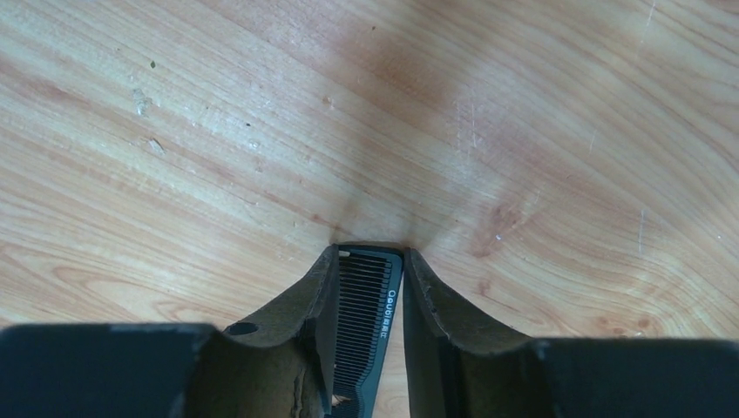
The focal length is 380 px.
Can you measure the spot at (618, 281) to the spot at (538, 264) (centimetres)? 3.6 centimetres
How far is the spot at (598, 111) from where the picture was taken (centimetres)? 11.8 centimetres
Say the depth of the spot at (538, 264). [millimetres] 152 millimetres
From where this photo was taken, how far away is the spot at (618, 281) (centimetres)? 15.6 centimetres
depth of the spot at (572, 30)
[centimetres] 10.6 centimetres
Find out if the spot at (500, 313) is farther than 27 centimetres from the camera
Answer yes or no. no
